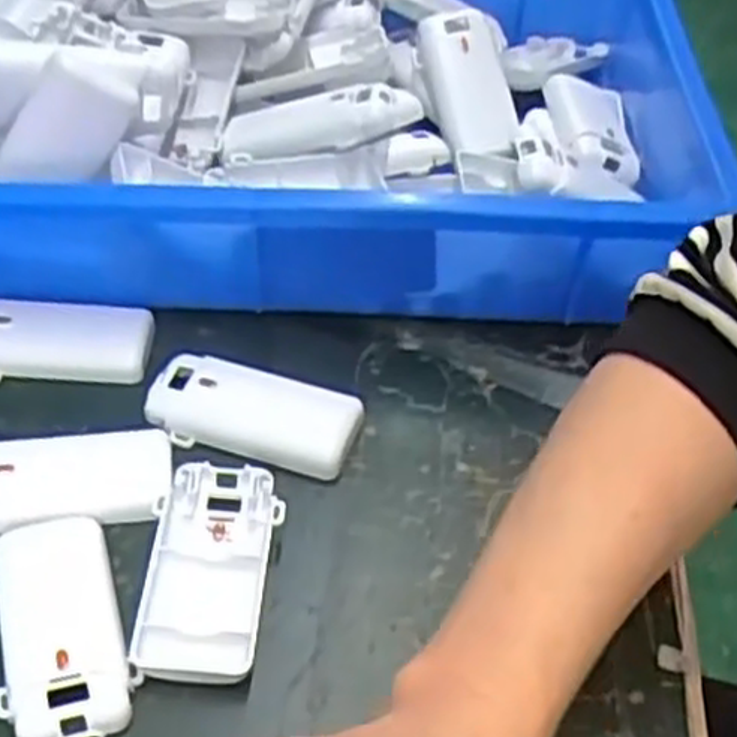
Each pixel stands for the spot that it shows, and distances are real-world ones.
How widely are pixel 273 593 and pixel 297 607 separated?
1.1 centimetres

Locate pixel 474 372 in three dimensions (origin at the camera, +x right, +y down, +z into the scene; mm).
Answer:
(50, 2, 498)

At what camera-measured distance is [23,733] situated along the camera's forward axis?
0.36 metres

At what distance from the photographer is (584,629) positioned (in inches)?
11.75

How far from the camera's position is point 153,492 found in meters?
0.43

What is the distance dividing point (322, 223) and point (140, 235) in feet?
0.27

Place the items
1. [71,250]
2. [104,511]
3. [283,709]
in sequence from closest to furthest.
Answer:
[283,709]
[104,511]
[71,250]

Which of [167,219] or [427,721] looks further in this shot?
[167,219]

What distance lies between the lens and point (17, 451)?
1.423ft

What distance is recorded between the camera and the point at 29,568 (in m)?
0.40

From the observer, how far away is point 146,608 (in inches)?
15.13

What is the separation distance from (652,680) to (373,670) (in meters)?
0.10

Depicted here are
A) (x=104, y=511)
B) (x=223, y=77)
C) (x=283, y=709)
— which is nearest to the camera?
(x=283, y=709)

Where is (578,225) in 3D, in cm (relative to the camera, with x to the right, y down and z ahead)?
(9.0, -6.1, 46.0)

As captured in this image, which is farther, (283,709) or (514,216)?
(514,216)

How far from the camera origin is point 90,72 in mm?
469

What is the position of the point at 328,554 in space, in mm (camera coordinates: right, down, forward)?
(-16, 76, 421)

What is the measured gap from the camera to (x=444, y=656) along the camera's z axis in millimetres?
304

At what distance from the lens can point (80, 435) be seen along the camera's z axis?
44.3 centimetres

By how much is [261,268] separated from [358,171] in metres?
0.10

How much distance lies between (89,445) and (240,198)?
125 mm

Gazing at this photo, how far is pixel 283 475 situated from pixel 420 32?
309 mm

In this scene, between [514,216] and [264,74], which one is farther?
[264,74]
